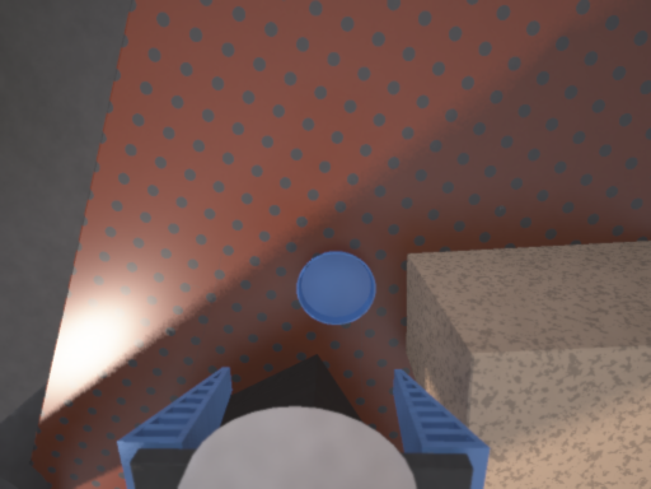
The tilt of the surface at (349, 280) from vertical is 90°.
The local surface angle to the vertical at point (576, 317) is 0°.
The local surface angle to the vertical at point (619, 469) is 90°.
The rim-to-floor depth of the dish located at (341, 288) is 6 mm.
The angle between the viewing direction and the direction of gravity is 17°.
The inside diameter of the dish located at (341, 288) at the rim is 51 mm.
